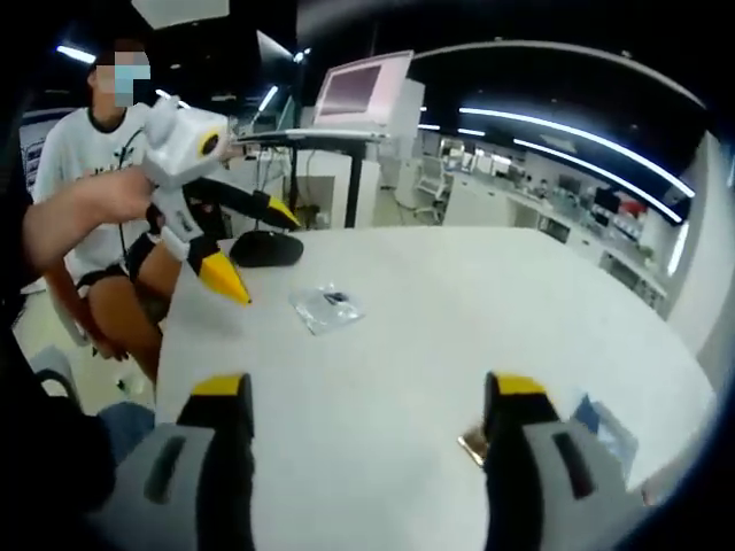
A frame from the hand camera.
Q: The gold sachet at column 472, row 443 or the spot at column 269, row 249, which one's closer?
A: gold sachet
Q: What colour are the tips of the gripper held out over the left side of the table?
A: Yellow and black
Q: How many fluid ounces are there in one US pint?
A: There are 16 US fluid ounces in one US pint.
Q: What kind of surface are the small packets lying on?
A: They are lying on a smooth white tabletop.
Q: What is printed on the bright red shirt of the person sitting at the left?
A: The shirt of the person at the left is white, not red, with some dark lettering on the front.
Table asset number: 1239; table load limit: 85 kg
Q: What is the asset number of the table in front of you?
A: 1239
